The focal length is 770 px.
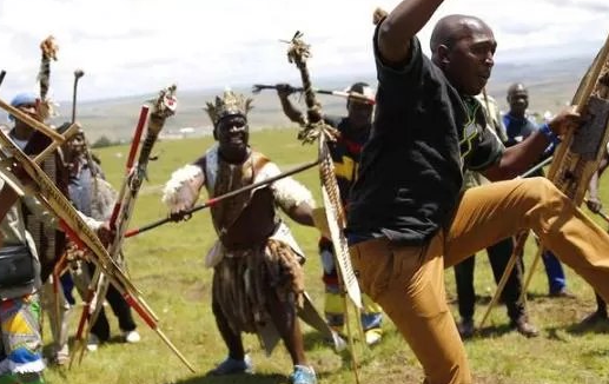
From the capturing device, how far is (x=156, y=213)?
2359 centimetres

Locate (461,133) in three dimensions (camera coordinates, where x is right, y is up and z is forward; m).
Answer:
(0.78, 0.29, 3.88)

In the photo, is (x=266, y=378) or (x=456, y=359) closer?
(x=456, y=359)

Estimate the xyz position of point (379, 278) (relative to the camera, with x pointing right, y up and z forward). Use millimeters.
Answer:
(371, -428, 3770)

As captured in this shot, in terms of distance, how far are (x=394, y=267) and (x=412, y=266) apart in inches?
3.6

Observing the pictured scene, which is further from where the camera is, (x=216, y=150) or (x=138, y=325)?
(x=138, y=325)

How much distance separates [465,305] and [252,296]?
244 centimetres

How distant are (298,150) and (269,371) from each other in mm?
36580

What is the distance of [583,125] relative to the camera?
418cm

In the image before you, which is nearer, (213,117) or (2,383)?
(2,383)

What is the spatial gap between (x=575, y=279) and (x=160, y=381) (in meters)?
5.88

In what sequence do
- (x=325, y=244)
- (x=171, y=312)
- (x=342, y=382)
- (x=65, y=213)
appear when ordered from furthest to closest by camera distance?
(x=171, y=312)
(x=325, y=244)
(x=342, y=382)
(x=65, y=213)

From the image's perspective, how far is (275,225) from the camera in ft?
22.2

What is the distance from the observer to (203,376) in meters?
7.09

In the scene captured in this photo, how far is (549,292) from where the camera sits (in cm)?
943

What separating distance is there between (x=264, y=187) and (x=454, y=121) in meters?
3.15

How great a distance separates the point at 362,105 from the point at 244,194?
5.18 feet

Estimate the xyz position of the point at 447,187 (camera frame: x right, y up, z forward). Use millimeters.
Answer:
(687, 18, 3720)

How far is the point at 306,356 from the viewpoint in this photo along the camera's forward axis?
7.44m

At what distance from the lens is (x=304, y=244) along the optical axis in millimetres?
15597

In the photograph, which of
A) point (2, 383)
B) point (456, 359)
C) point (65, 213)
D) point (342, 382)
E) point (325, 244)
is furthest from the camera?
point (325, 244)

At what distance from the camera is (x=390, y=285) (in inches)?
148

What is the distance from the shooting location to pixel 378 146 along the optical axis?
3.75 meters
